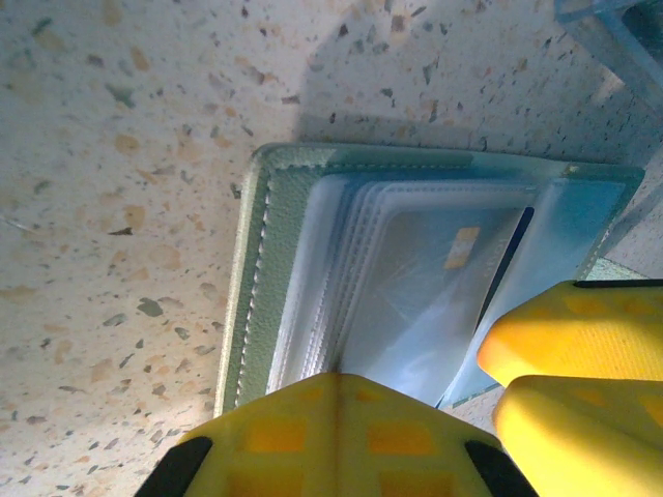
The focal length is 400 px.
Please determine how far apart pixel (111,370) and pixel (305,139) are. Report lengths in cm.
Looks like 5.5 centimetres.
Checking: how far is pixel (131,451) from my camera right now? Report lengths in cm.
The depth is 8.7 centimetres.
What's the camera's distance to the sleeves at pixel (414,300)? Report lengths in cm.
About 9.6 centimetres from the camera.
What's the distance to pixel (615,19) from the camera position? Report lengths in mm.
Somewhere near 94 millimetres.
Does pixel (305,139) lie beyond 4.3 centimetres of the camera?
Yes
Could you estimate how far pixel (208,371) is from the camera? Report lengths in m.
Estimated at 0.088 metres.
